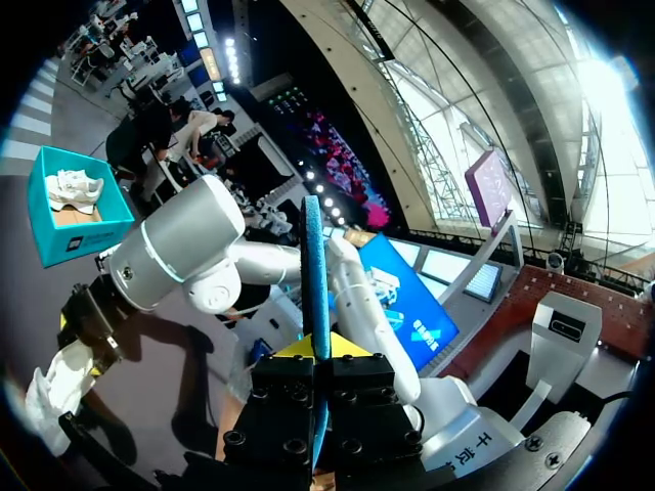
range to the point at x=248, y=93 ... 5.1 meters
front-most of the point at x=246, y=105, the point at x=446, y=137 ... the point at x=446, y=137
the point at x=429, y=105 or the point at x=230, y=96 nearer camera ... the point at x=429, y=105
the point at x=248, y=93 → the point at x=411, y=197 length ... 6.0 meters
range to the point at x=411, y=197 ... 5.9 meters
estimated 3D distance, the point at x=246, y=105 to the point at x=230, y=96 ... 0.7 meters
